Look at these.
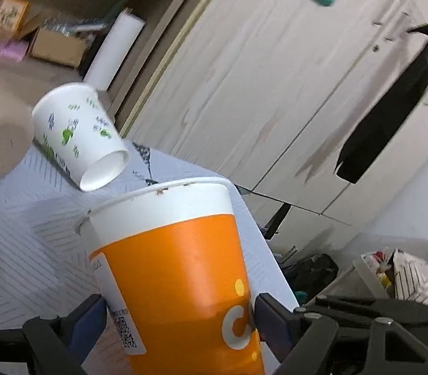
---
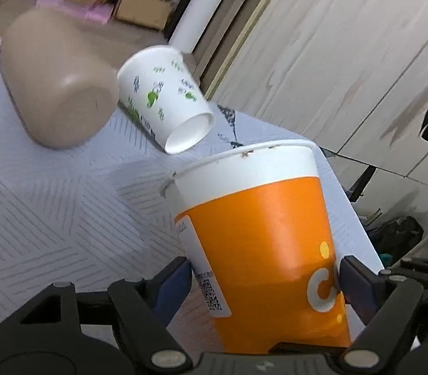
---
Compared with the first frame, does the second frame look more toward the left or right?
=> Left
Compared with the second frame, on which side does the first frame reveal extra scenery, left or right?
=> Right
